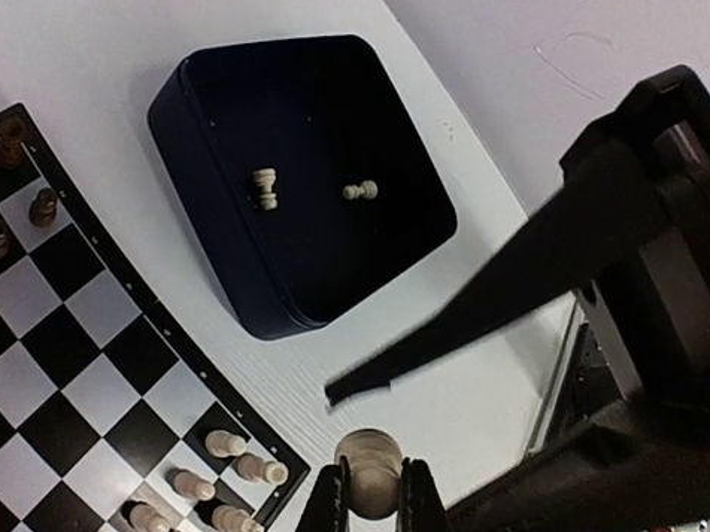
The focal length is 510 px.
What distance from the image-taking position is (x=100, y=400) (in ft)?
0.770

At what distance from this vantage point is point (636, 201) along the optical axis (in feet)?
0.275

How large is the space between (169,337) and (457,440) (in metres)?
0.269

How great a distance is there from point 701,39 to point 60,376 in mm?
609

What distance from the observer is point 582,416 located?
0.538 m

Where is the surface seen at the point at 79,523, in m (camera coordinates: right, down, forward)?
(-0.138, 0.131, 0.208)

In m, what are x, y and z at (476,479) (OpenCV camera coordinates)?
(0.108, 0.194, 0.424)

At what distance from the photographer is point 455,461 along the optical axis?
16.22 inches

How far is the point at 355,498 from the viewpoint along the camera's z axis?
0.099 metres

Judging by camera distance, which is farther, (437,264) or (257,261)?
(437,264)

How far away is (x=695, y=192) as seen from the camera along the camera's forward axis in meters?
0.083

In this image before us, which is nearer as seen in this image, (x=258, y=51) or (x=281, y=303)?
(x=281, y=303)

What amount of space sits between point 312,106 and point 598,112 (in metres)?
0.332

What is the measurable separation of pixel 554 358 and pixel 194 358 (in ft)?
1.443

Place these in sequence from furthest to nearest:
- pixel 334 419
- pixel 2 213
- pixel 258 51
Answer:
1. pixel 334 419
2. pixel 258 51
3. pixel 2 213

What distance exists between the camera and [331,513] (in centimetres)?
7.7

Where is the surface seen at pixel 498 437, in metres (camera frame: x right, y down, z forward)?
(0.137, 0.167, 0.459)

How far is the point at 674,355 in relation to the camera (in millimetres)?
114

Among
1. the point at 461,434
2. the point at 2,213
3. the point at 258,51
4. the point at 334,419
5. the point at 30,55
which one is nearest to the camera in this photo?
the point at 2,213

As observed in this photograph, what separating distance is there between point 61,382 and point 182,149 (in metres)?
0.151

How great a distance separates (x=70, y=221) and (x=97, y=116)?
79 mm

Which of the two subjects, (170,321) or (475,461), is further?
(475,461)

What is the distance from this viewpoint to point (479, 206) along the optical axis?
537 mm
